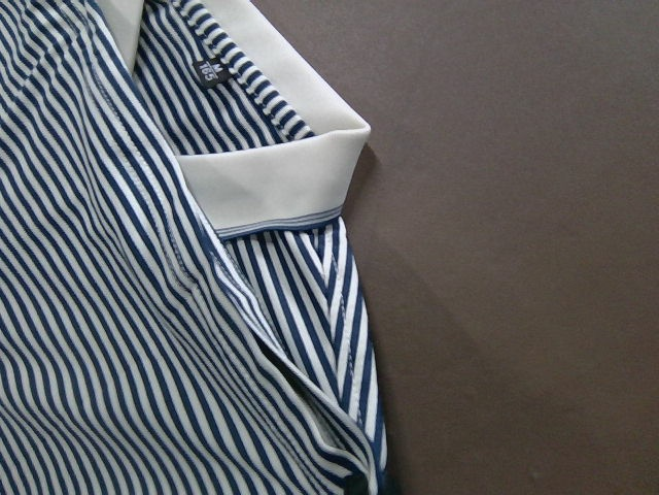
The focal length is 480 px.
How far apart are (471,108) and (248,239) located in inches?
4.45

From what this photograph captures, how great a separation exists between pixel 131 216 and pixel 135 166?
2.3 cm

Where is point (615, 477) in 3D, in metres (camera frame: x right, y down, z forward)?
(0.106, 0.087, 0.177)

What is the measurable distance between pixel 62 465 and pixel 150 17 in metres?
0.215

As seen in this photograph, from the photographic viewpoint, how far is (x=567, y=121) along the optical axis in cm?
20.2

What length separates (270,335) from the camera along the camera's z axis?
18.1 centimetres

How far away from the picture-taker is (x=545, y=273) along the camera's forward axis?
0.634 ft

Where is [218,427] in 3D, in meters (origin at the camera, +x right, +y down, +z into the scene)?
(-0.044, 0.072, 0.188)

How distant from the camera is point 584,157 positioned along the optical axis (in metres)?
0.199

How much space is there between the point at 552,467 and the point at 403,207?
0.117 metres

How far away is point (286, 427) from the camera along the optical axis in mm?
179

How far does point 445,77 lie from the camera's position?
21.4 centimetres

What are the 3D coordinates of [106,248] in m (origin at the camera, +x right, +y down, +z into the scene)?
(-0.099, 0.001, 0.211)

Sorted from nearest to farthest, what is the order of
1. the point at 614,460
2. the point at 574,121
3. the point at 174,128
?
1. the point at 614,460
2. the point at 574,121
3. the point at 174,128

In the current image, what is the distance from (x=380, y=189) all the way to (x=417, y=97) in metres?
0.045

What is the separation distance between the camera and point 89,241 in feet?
0.714

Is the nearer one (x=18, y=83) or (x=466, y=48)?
(x=466, y=48)

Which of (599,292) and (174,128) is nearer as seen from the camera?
(599,292)

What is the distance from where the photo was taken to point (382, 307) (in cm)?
20.1

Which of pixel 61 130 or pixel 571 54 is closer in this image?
pixel 571 54

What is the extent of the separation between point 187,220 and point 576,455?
176mm

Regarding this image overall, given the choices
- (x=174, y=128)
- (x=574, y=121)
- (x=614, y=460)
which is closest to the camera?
(x=614, y=460)

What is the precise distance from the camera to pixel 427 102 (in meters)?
0.213
